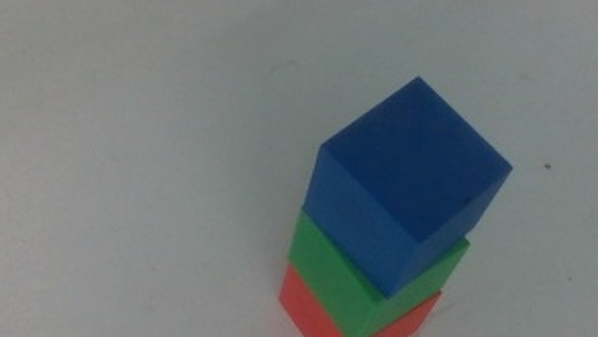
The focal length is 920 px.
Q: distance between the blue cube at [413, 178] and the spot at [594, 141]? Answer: 256 mm
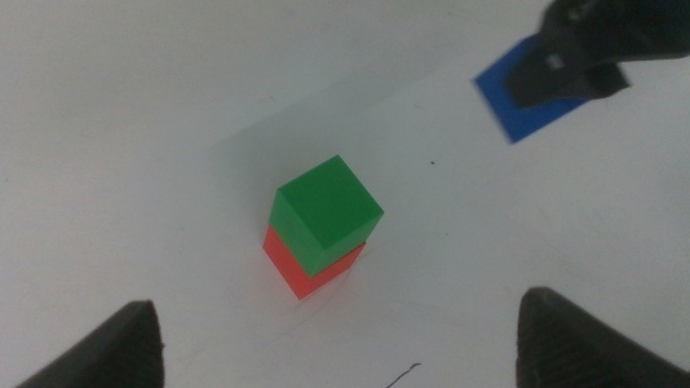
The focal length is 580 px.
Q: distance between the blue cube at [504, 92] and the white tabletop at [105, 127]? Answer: 339 mm
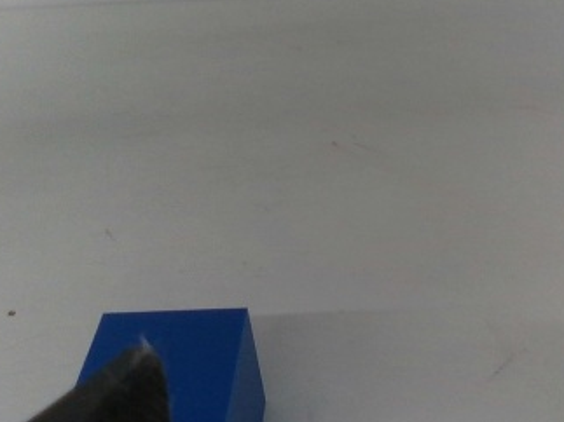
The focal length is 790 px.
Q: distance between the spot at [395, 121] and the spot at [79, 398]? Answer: 386 mm
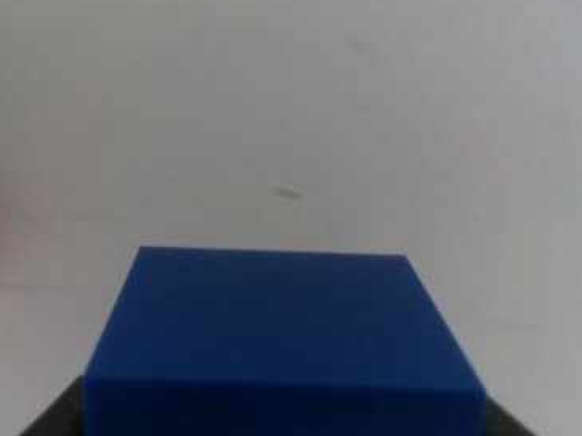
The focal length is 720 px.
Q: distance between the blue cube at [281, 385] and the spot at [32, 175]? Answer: 196 mm
